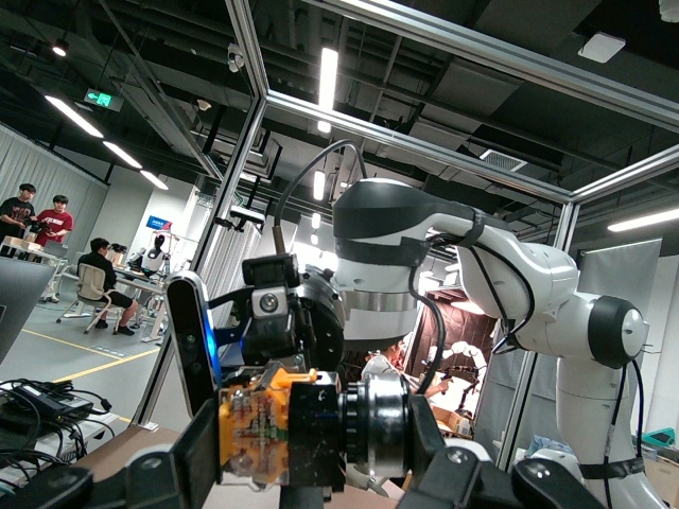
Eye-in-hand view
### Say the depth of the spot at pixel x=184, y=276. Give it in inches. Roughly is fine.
Depth: 7 inches.

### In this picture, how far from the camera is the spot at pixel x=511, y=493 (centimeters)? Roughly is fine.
Approximately 10 centimeters.

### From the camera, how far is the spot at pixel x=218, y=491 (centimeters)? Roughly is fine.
I'd say 101 centimeters.

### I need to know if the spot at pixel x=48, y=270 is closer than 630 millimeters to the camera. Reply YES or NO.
NO

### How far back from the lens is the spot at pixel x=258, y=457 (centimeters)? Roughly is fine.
It's about 13 centimeters away.

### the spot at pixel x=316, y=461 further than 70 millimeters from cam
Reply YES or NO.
YES

